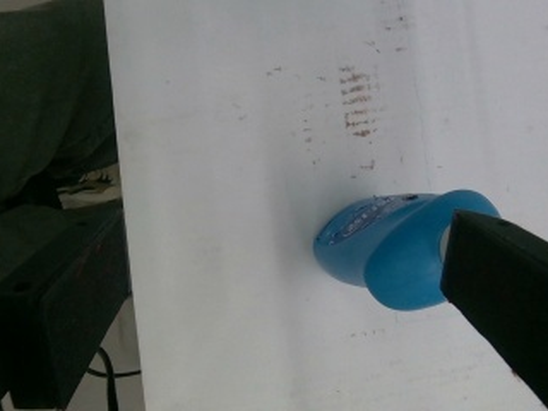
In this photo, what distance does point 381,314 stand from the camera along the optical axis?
373 mm

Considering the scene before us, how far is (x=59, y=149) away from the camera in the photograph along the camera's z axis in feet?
1.562

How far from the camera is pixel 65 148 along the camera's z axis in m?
0.488

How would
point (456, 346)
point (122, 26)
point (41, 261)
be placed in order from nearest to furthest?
1. point (41, 261)
2. point (122, 26)
3. point (456, 346)

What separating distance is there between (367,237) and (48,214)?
1.384ft

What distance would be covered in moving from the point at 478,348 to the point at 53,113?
0.524 metres

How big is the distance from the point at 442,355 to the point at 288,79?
0.313 meters

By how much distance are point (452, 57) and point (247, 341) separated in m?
0.352

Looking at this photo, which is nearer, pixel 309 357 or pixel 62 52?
pixel 309 357

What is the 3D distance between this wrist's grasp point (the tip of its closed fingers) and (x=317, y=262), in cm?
25.3

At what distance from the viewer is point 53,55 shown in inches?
15.42

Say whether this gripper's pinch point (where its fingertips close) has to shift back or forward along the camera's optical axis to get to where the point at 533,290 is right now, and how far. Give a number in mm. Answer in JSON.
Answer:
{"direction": "back", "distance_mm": 38}

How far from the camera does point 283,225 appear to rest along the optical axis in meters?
0.365

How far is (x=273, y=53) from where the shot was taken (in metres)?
0.368

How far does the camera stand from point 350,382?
0.366 metres

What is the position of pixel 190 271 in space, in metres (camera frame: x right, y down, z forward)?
(-0.080, 0.063, 0.352)

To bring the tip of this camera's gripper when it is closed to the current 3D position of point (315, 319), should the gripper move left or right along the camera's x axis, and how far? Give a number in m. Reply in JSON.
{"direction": "right", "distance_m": 0.039}

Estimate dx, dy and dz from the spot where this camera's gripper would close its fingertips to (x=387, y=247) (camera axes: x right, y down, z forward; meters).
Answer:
(0.063, 0.017, 0.102)

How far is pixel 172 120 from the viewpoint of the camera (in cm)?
35.5

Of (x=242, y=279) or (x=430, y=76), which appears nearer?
(x=242, y=279)

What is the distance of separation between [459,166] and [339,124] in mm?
130

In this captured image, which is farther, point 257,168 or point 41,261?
point 257,168

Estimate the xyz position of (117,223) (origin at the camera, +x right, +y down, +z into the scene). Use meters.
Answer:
(-0.039, 0.004, 0.089)

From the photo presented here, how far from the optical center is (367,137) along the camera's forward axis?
14.82 inches

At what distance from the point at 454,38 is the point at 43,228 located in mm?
517

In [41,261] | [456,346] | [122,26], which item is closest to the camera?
[41,261]

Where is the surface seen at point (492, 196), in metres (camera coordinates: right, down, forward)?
(0.221, -0.010, 0.391)
